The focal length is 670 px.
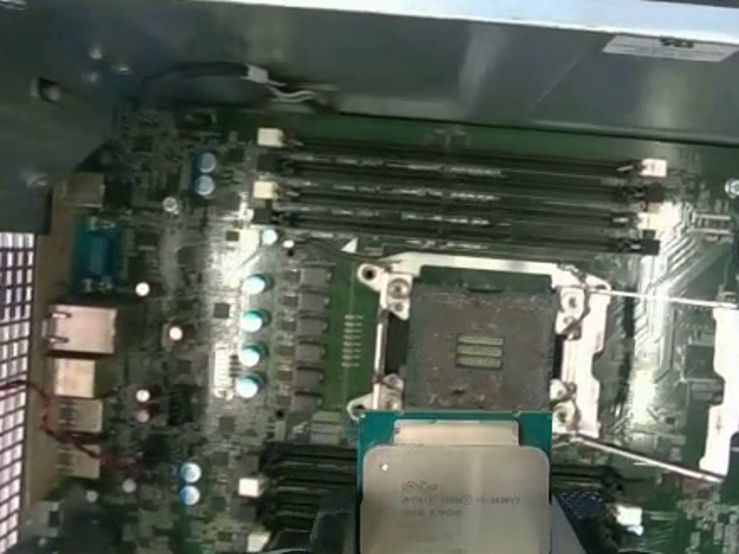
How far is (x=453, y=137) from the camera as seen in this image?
267mm

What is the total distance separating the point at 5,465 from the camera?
0.236m

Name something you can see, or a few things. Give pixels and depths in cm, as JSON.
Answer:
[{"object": "green motherboard", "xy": [184, 319], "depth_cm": 27.8}, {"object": "socket", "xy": [477, 340], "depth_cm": 26.9}, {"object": "cpu", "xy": [451, 521], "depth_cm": 15.3}]

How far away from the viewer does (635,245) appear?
26.0 centimetres

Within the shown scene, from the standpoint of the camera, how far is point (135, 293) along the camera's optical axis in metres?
0.278

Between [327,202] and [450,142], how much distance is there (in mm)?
55

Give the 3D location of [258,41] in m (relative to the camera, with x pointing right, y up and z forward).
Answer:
(-0.031, 0.066, 0.187)

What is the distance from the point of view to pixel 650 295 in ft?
0.873

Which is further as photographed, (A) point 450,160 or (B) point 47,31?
(A) point 450,160

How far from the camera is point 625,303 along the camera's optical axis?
267mm

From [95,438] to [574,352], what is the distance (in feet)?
0.629

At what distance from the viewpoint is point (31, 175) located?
0.205 metres

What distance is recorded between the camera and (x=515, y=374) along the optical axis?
268 mm

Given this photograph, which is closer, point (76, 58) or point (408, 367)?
point (76, 58)

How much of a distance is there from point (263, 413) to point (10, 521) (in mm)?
94

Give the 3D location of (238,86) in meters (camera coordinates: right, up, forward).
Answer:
(-0.046, 0.068, 0.238)

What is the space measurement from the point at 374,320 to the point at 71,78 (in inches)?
5.47
